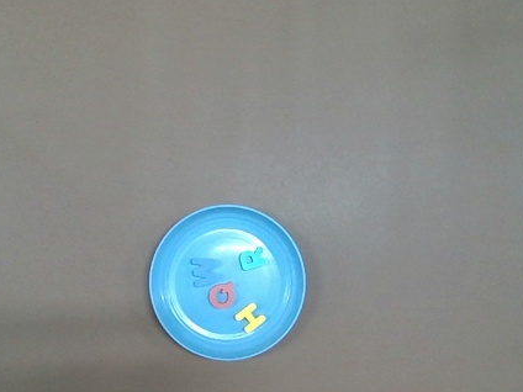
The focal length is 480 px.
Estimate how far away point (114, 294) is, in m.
0.626
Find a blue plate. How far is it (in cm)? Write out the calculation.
Pixel: (227, 274)
Endpoints: (172, 228), (281, 337)
Apparent span = √((281 − 172)² + (337 − 228)²) = 154 px
Physical span ≈ 19.6 cm
Distance = focal length × physical span / apparent span = 480 × 19.6 / 154 = 61.1 cm
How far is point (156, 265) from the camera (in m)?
0.604
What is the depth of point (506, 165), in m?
0.622
